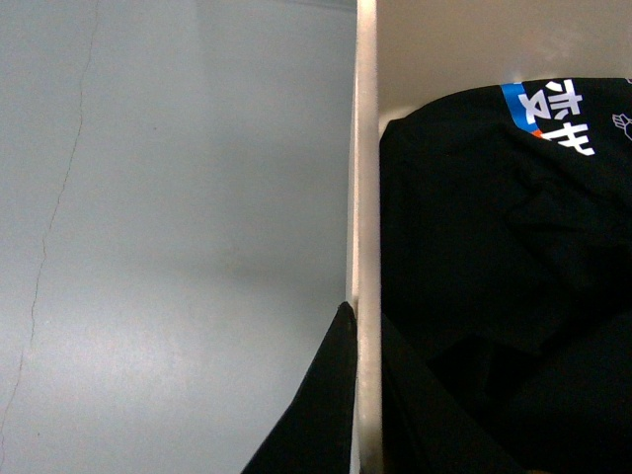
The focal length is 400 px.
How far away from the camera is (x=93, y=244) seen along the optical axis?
286mm

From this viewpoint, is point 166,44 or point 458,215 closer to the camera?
point 458,215

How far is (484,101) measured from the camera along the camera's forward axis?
0.783 feet

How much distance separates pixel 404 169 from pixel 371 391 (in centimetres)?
18.6

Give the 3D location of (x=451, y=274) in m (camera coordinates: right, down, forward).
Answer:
(0.079, 0.018, 0.227)

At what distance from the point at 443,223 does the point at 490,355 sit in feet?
0.258

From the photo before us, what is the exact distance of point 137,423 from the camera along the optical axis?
0.878ft

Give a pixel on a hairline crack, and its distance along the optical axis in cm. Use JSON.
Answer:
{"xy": [43, 248], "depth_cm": 28.5}

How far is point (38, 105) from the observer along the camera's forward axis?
11.85 inches

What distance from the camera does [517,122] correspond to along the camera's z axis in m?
0.236

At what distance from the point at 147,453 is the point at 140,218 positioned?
0.536 feet

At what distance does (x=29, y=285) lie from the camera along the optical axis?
0.920 ft

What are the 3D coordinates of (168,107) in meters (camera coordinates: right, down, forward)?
(-0.114, -0.105, 0.302)

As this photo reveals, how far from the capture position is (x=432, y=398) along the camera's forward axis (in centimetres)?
6.7

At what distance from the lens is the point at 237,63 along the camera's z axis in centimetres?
30.8

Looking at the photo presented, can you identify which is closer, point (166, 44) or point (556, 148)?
point (556, 148)

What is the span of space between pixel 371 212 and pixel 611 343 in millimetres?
213
